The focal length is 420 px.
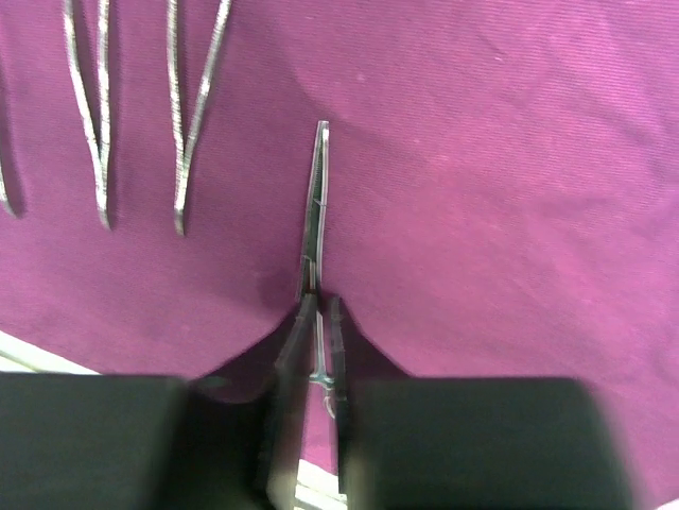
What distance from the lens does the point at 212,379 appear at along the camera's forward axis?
75 mm

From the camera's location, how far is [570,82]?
0.348ft

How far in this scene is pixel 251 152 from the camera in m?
0.123

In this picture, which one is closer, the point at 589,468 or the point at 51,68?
the point at 589,468

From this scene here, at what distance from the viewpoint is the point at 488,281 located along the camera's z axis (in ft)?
0.455

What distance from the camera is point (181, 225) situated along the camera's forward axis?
135 millimetres

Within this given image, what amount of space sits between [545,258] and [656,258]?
0.034 metres

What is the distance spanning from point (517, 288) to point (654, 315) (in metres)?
0.048

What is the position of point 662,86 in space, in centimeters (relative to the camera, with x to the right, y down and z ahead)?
(8.2, -4.4, 10.5)

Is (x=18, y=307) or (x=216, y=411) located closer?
(x=216, y=411)

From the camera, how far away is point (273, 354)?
9.2 cm

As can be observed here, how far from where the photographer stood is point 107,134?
12.3 cm

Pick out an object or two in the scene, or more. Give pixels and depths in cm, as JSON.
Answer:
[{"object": "cloth", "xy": [509, 159], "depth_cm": 11.8}, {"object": "slim instrument", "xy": [316, 191], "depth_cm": 12.7}]

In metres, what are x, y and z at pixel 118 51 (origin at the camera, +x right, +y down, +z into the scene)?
(-0.060, -0.057, 0.112)

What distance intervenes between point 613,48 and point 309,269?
0.103 metres

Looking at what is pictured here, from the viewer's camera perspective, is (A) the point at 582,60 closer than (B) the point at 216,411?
No

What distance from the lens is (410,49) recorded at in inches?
4.15

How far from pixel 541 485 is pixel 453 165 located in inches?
4.05
